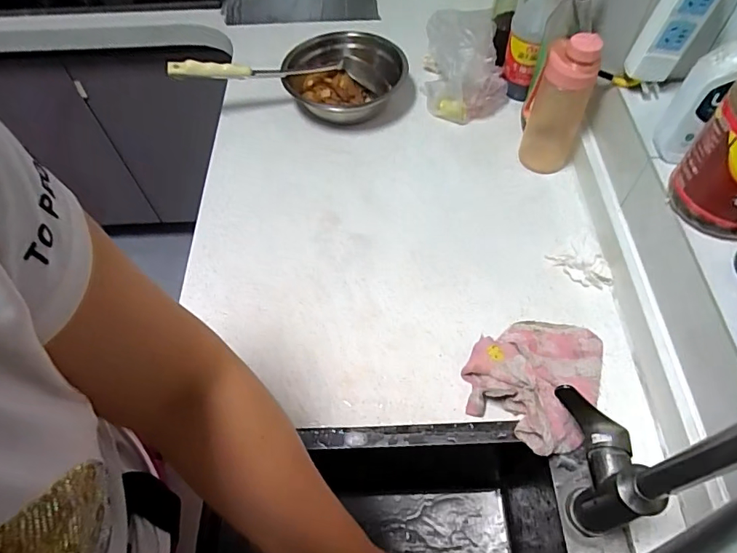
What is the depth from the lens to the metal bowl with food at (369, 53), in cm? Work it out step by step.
Edge pixels: (280, 68), (408, 68)
True size across the line of sight ≈ 22.9 cm
Size in the image = 408 - 280 = 128 px
Focal length ≈ 480 px
Distance = focal length · true size / size in the image = 480 · 22.9 / 128 = 85.9 cm
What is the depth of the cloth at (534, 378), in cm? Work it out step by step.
Edge pixels: (461, 375), (601, 375)
True size across the line of sight ≈ 16.6 cm
Size in the image = 601 - 461 = 140 px
Distance = focal length · true size / size in the image = 480 · 16.6 / 140 = 56.9 cm
